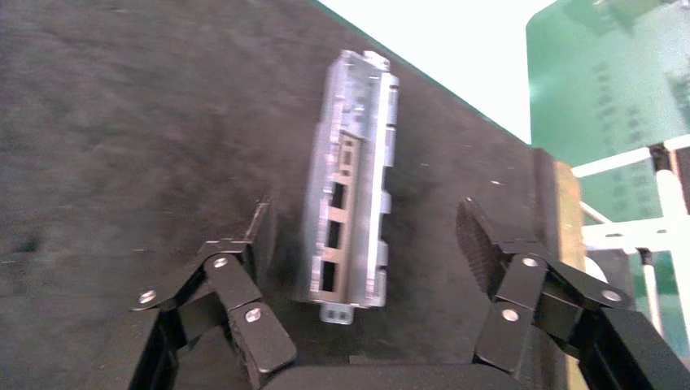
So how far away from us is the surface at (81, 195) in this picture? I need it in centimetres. Roughly 14.3 centimetres.
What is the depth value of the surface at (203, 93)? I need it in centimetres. I'd estimate 17.7 centimetres.
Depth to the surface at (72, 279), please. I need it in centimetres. Maybe 13.8 centimetres.
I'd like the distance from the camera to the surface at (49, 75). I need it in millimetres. Roughly 144 millimetres from the viewpoint.
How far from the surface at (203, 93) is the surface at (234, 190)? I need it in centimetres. They're about 5.1 centimetres apart.
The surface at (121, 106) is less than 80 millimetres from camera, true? No
